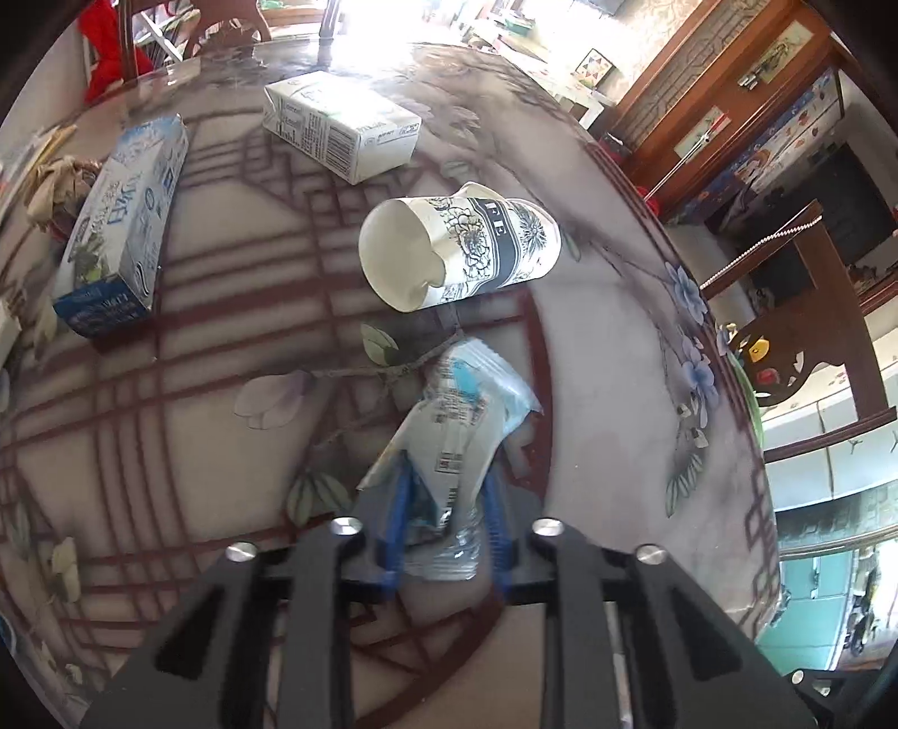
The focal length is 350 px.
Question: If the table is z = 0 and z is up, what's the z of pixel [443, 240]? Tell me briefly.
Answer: Its height is 4.4 cm.

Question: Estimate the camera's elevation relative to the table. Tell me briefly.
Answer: The camera is at 14.0 cm.

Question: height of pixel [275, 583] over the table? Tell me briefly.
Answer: It's 5.8 cm up.

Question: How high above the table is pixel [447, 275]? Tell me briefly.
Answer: Its height is 3.8 cm.

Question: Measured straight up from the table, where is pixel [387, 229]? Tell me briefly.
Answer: Its height is 3.4 cm.

